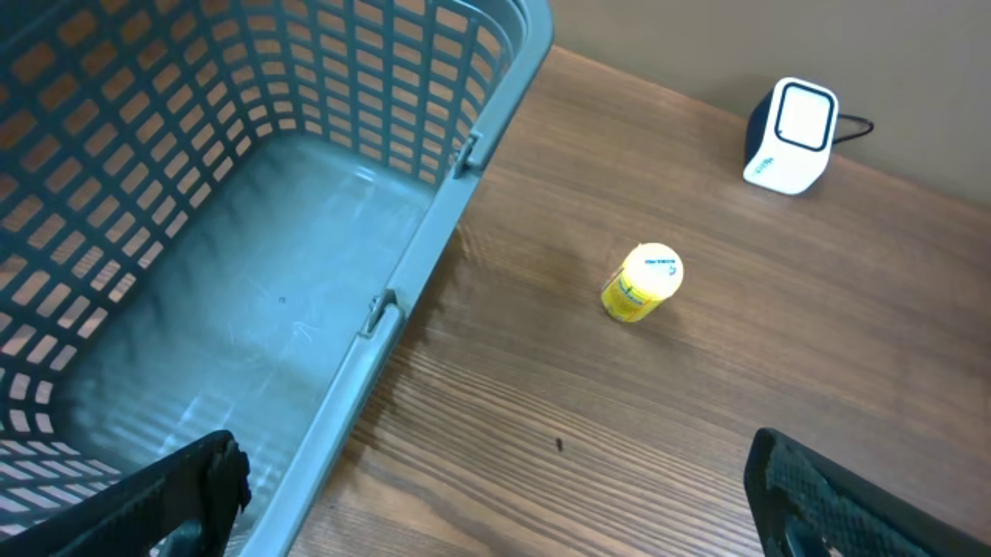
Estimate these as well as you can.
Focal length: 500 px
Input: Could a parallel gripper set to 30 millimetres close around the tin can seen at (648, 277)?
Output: No
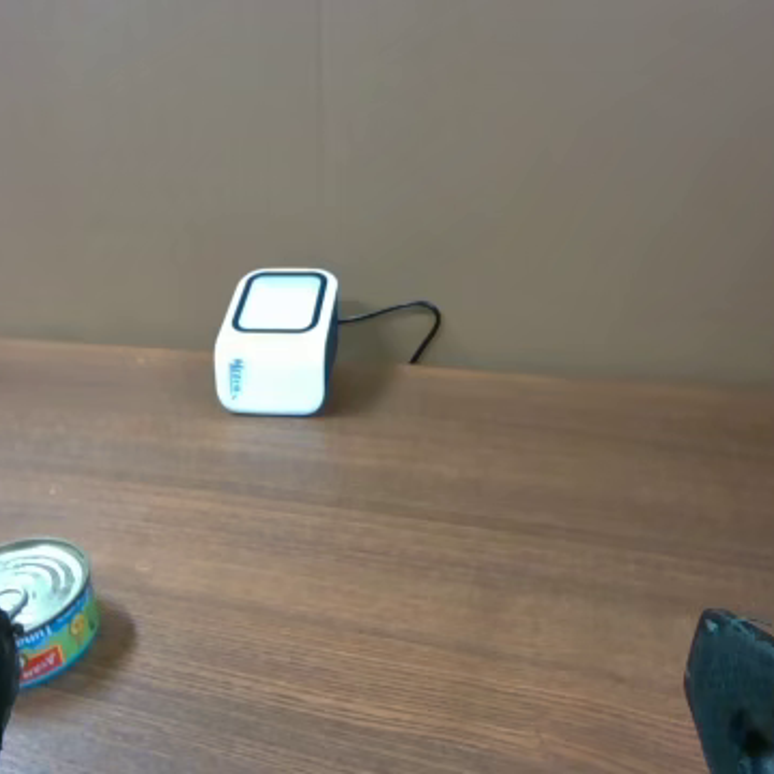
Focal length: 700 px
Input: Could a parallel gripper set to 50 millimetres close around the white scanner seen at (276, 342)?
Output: No
